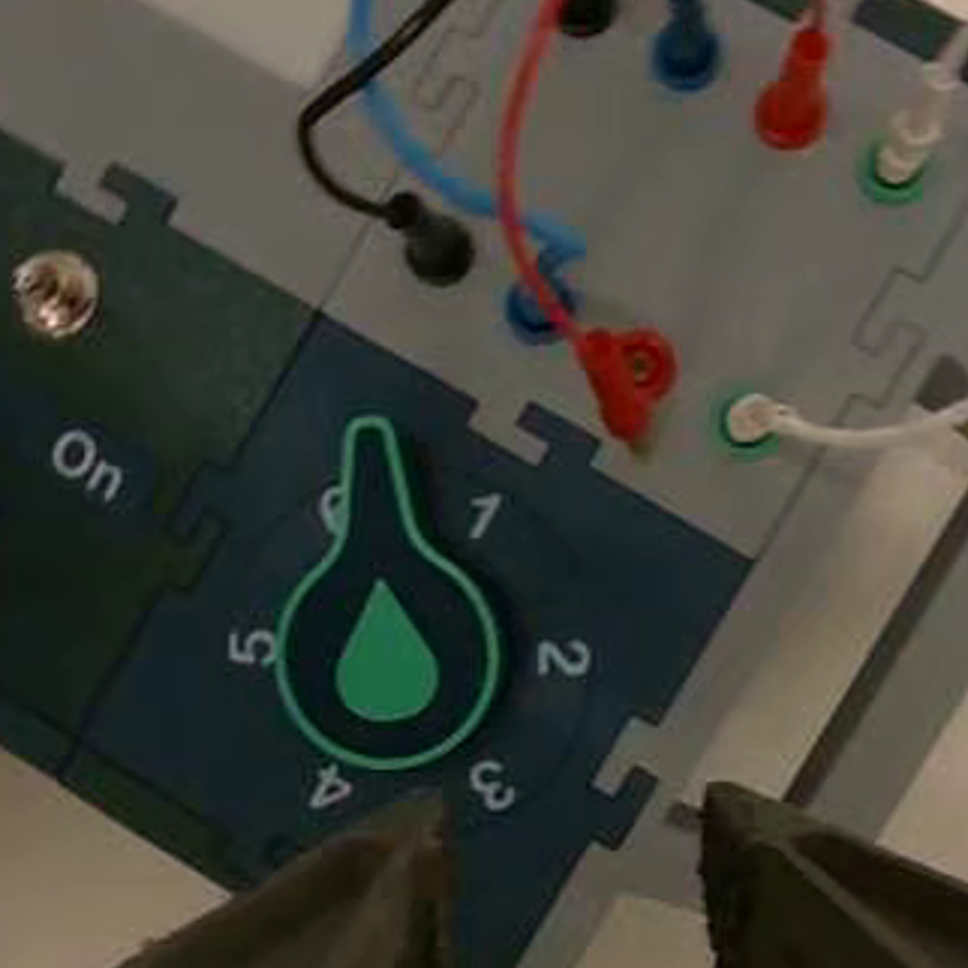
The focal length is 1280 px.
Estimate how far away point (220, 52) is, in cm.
26.0
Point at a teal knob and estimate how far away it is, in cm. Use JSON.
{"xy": [383, 641], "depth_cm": 23.4}
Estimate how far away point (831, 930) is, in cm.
10.1
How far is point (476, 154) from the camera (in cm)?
25.3
